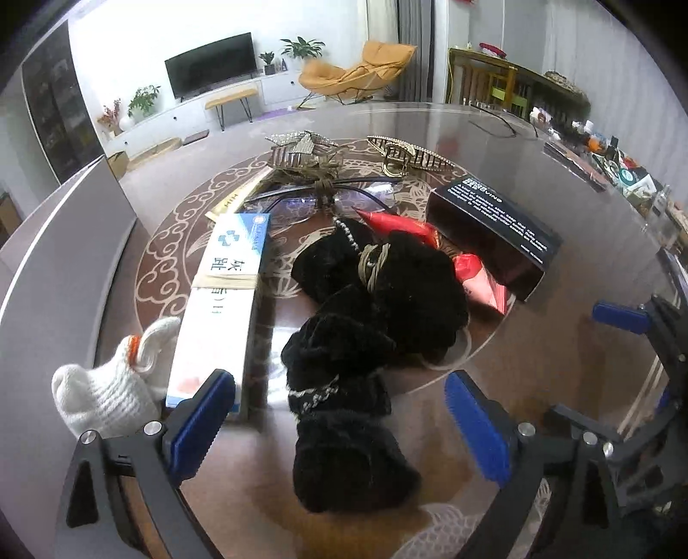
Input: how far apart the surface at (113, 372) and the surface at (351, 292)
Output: 0.132 m
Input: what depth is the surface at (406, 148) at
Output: 0.246 m
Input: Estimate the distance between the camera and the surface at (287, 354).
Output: 0.111 m
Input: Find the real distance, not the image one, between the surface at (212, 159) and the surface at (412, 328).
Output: 0.391 m
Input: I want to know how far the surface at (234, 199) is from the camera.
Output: 0.233 m
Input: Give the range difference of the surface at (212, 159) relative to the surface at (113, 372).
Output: 0.241 m
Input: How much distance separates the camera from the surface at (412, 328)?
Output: 0.128 m
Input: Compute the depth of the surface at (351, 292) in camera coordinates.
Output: 0.120 m
